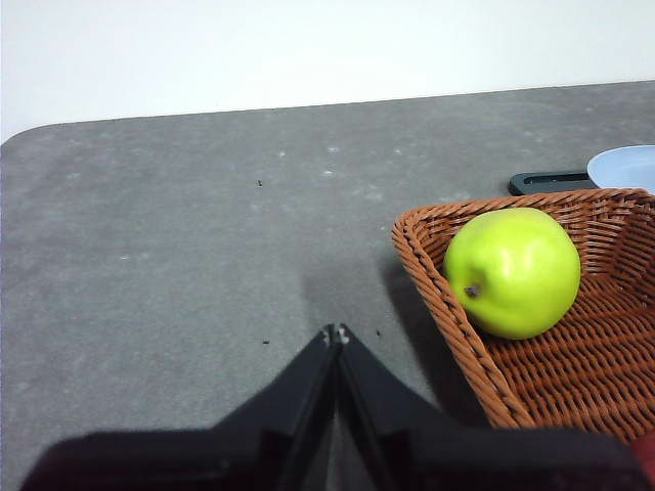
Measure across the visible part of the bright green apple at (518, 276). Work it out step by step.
Physical size ≈ 7.2 cm
Endpoints: (478, 215), (552, 326)
Apparent size = √((552 − 478)² + (326 − 215)²) = 133 px
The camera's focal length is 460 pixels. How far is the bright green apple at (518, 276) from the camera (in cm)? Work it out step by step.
Distance = focal length × physical size ÷ apparent size = 460 × 7.2 ÷ 133 = 24.9 cm
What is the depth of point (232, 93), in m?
0.699
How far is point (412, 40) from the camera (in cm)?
70.1
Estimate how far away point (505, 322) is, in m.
0.246
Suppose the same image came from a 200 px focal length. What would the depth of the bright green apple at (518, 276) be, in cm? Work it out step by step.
Distance = focal length × physical size ÷ apparent size = 200 × 7.2 ÷ 133 = 10.8 cm
